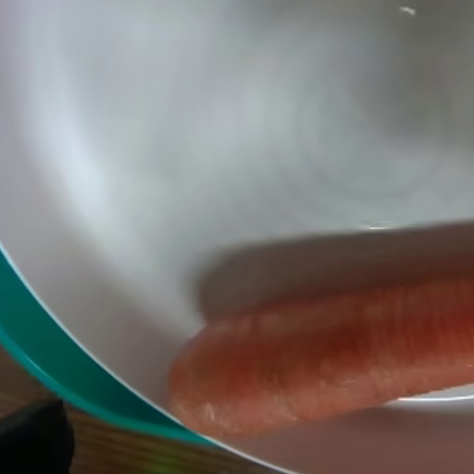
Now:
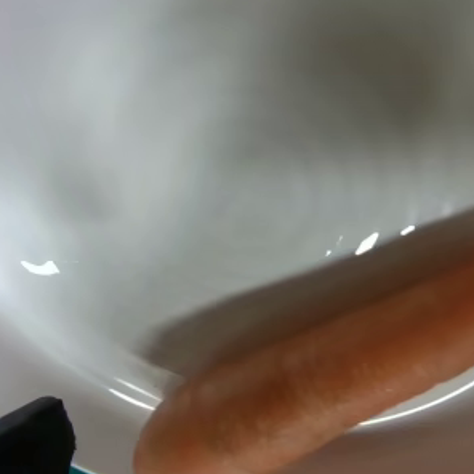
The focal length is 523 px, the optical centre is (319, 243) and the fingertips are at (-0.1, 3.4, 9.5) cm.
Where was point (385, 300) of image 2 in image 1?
out of view
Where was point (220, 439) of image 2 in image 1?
[277, 373]
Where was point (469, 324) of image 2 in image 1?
out of view
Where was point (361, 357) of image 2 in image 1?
[450, 326]
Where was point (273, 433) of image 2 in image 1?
[334, 379]
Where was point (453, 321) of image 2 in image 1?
out of view
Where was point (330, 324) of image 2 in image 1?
[418, 286]
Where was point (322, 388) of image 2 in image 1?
[400, 347]
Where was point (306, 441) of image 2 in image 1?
[364, 396]
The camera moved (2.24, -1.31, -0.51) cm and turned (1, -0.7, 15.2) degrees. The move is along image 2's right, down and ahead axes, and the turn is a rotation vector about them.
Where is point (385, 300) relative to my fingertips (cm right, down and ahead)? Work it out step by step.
Match in image 1: out of view, so can't triangulate
Depth ≈ 11.3 cm
Right of the camera = (x - centre x) * depth / focal length = (385 - 319) * 11.3 / 523 = 1.4 cm
Down from the camera = (y - centre y) * depth / focal length = (300 - 243) * 11.3 / 523 = 1.2 cm
Offset = (right, down, depth) - fingertips = (1.4, 1.2, 11.3) - (-0.1, 3.4, 9.5) = (1.5, -2.2, 1.8) cm
Between the fingers? no
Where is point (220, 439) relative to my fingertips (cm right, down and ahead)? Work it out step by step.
Match in image 1: (277, 373)
Lens distortion: small
Without the rotation = (277, 373) rotated by (-1, 0.7, -15.2) degrees = (320, 388)
Disparity in x = 320 - 220 = 100 px
Pixels from centre = 320 - 319 = 1 px
Depth = (focal length * move right - pixels from centre * move ahead) / disparity = (523 * 2.24 - 1 * (-0.51)) / 100 = (1171.52 - (-0.51)) / 100 = 1172.03 / 100 = 11.7 cm
Right of the camera = (x - centre x) * depth / focal length = (220 - 319) * 11.7 / 523 = -2.2 cm
Down from the camera = (y - centre y) * depth / focal length = (439 - 243) * 11.7 / 523 = 4.4 cm
Offset = (right, down, depth) - fingertips = (-2.2, 4.4, 11.7) - (-0.1, 3.4, 9.5) = (-2.1, 1.0, 2.2) cm
Between the fingers? no
